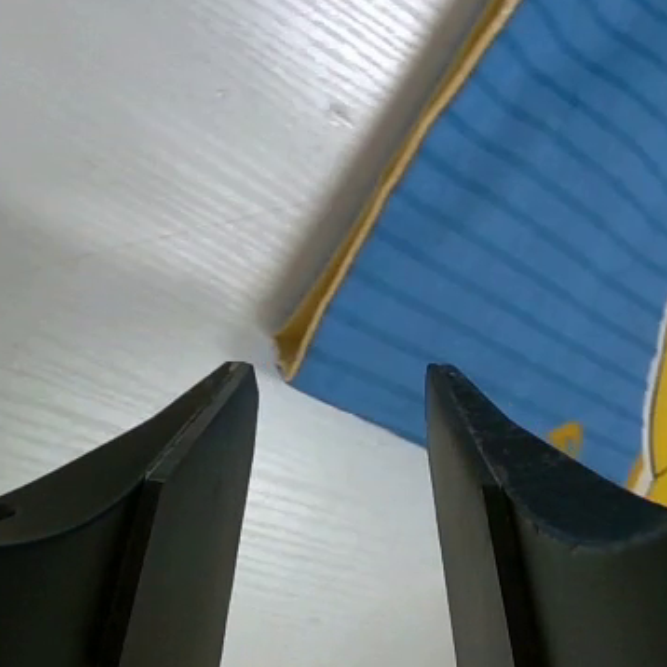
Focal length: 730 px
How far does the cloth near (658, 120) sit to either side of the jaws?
right by 9.4 cm

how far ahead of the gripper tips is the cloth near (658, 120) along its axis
approximately 9.5 cm

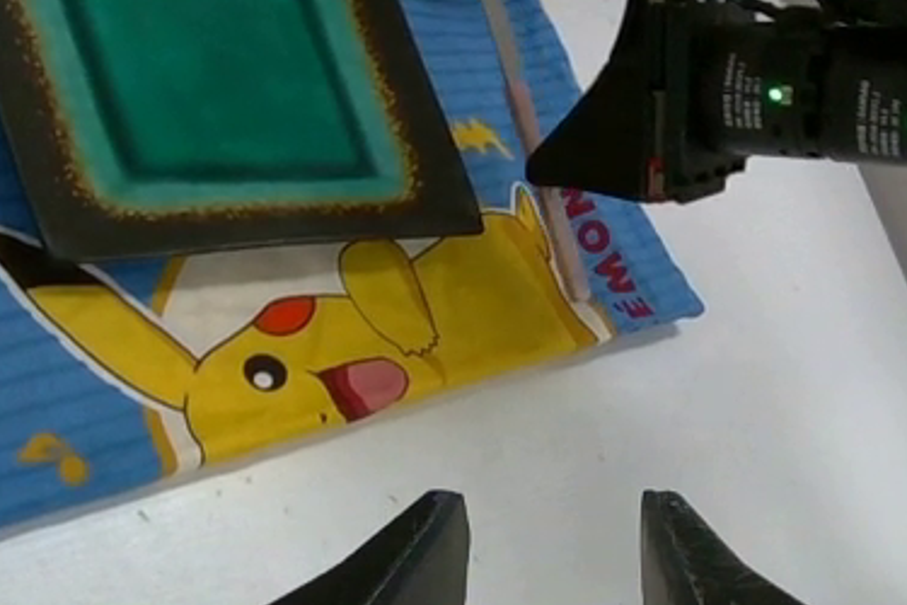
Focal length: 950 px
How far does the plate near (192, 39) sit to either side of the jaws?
left by 16.7 cm

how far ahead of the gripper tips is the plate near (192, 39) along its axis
approximately 30.7 cm

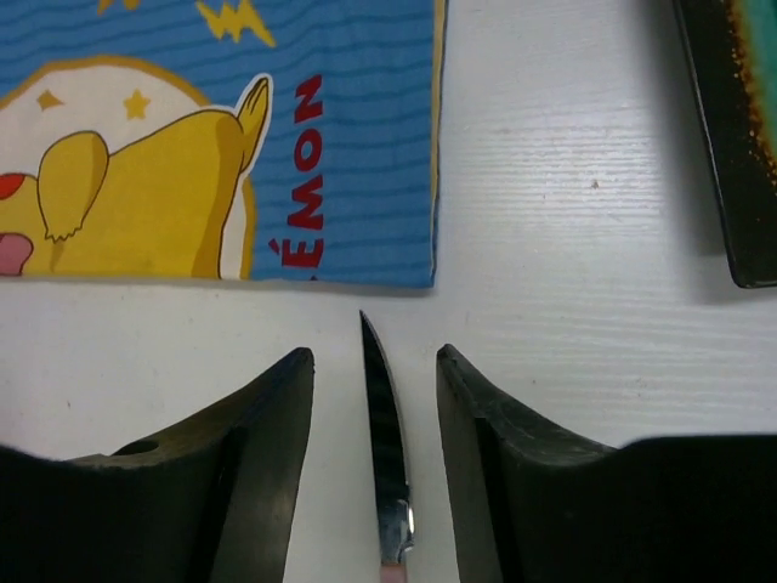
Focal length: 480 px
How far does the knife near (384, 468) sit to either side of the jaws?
right by 0.2 cm

